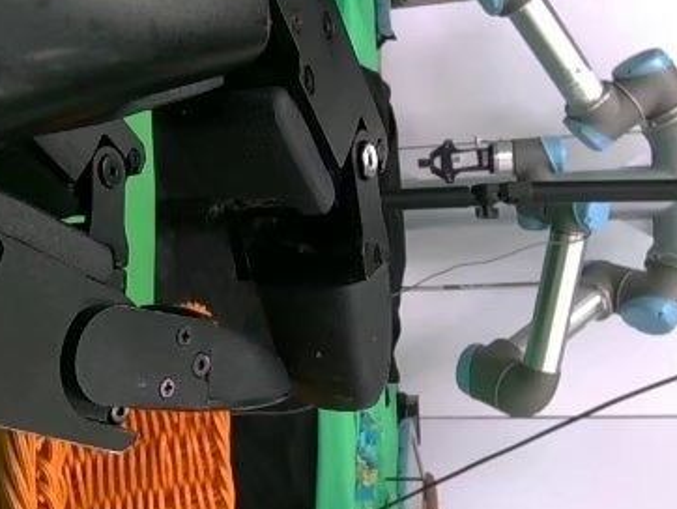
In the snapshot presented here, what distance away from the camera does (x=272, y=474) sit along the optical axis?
86.5 centimetres

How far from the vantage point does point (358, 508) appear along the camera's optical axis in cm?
92.2

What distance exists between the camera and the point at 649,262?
1.81 m

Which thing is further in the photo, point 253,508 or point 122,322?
point 253,508

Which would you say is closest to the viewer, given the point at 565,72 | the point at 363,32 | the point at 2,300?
the point at 2,300

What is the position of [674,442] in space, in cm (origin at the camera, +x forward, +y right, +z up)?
(211.5, 93.6, -52.6)

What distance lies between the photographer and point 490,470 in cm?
216.4

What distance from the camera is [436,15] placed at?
83.91 inches

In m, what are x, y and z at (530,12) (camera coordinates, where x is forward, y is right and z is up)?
(1.585, 0.404, 0.514)

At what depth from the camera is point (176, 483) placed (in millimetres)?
373

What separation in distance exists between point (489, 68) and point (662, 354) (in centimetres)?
93.6

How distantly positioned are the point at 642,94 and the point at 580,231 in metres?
0.44

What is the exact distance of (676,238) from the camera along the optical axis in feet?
5.86

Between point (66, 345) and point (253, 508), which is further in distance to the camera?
point (253, 508)

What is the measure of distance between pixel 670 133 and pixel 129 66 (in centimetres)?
187.0

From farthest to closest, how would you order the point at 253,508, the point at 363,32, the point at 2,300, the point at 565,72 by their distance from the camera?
the point at 565,72 → the point at 363,32 → the point at 253,508 → the point at 2,300

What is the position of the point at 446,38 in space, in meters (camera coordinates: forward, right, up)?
(2.131, 0.304, 0.619)

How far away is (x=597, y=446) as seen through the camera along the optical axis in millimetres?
2136

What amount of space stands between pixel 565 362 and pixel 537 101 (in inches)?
29.12

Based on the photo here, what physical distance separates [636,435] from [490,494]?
44.2 centimetres

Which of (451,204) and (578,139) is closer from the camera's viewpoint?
(451,204)

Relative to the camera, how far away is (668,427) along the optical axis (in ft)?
6.95

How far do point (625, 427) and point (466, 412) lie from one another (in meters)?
0.44
